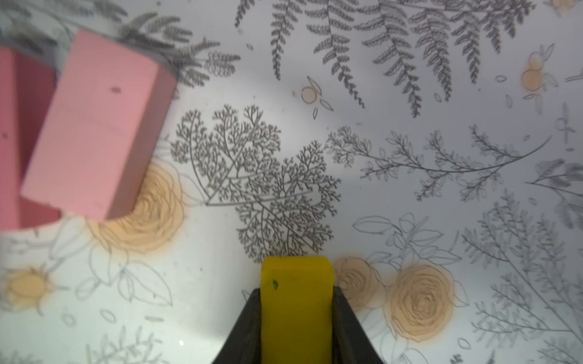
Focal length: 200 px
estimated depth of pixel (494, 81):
0.110 meters
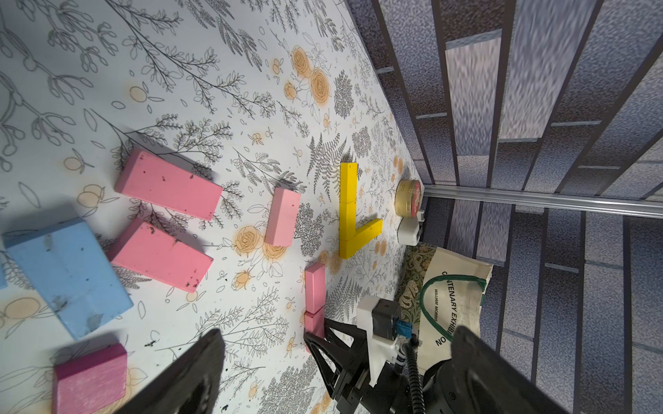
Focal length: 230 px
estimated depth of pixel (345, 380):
0.286 meters
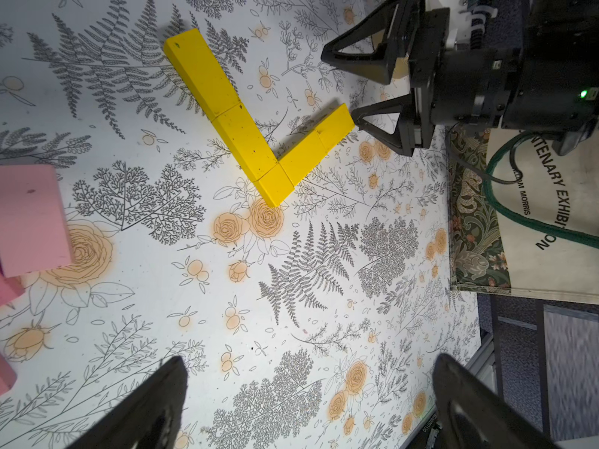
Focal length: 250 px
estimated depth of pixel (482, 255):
0.438 meters
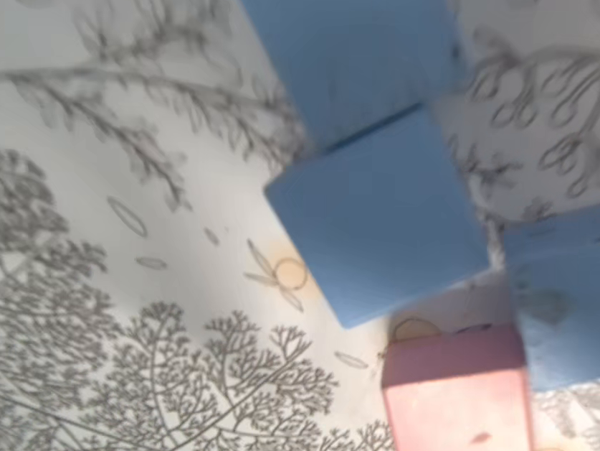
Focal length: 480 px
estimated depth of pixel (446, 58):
0.072 meters
